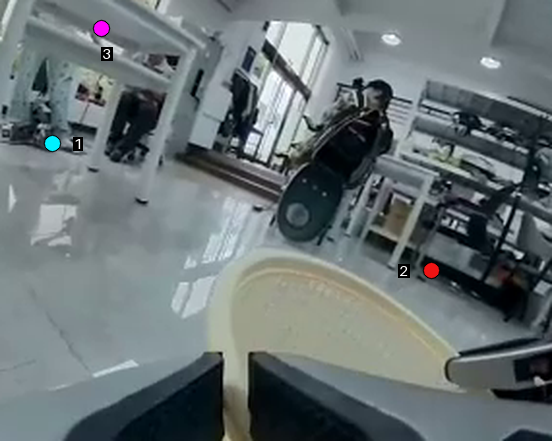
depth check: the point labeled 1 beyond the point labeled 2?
no
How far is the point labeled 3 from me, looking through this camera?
1.02 m
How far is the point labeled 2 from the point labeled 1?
3.49 m
